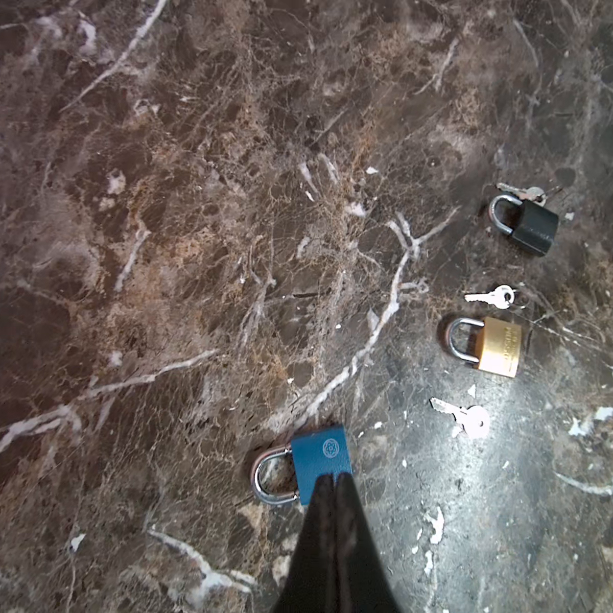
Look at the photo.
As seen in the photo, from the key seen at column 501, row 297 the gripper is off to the left.
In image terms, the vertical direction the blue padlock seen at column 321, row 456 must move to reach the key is up.
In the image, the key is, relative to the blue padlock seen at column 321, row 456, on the right.
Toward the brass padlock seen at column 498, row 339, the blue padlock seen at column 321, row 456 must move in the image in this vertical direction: up.
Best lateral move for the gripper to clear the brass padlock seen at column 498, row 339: left.
